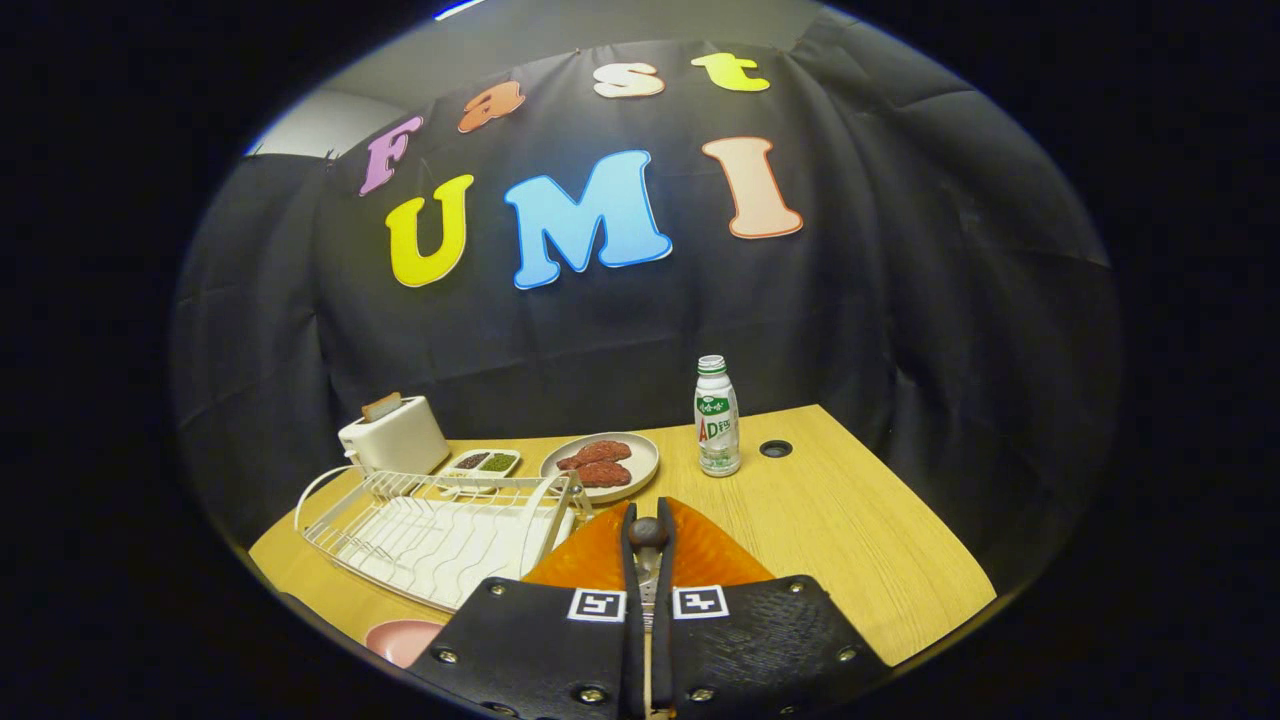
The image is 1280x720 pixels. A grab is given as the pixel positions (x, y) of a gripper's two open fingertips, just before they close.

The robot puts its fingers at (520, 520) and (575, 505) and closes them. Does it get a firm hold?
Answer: Yes

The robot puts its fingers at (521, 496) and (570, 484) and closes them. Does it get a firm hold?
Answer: No

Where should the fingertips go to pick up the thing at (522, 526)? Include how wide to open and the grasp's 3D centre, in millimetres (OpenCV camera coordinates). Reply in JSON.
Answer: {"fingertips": [[516, 523], [571, 523]], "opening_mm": 56, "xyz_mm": [-98, 158, 259]}

